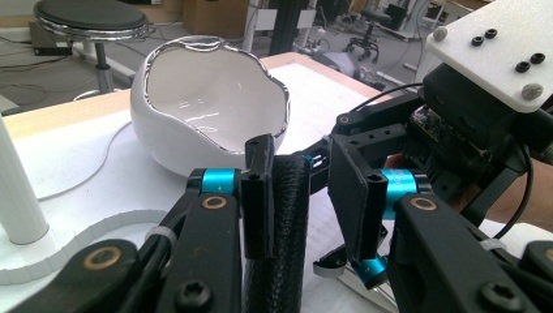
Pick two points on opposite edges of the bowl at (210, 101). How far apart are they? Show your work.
Physical size ≈ 13.1 cm
Edge pixels: (131, 106), (288, 106)
Apparent size = 288 − 131 = 157 px
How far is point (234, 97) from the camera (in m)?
0.299
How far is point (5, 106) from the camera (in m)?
1.149
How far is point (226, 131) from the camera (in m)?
0.298
